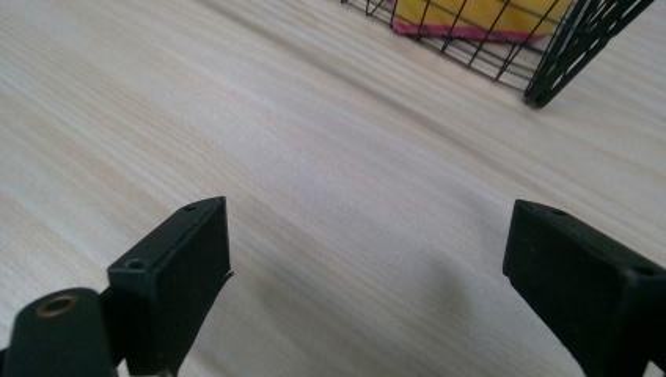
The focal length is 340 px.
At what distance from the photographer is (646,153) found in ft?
0.451

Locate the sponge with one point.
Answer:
[478, 13]

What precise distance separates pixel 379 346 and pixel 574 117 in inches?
4.86

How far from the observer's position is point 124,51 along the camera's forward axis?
14.7 cm

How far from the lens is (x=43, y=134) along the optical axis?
131 millimetres

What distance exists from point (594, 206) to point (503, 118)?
47 millimetres

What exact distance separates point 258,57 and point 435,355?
13.4 cm

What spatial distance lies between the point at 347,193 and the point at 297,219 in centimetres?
2.1

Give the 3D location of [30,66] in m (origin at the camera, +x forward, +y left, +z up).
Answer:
(0.142, 0.126, 0.051)

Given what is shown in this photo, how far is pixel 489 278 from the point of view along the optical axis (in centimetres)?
11.7

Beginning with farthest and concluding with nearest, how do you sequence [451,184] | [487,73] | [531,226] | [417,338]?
[487,73]
[451,184]
[417,338]
[531,226]

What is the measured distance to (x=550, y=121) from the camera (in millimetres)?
141

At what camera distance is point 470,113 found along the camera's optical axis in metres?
0.141

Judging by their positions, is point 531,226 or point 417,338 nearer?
point 531,226

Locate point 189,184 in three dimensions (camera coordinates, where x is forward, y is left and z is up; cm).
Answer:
(12.5, 5.3, 0.1)

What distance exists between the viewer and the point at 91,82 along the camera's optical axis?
5.52 inches

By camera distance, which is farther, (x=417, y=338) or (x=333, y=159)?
(x=333, y=159)

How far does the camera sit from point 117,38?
14.9 cm
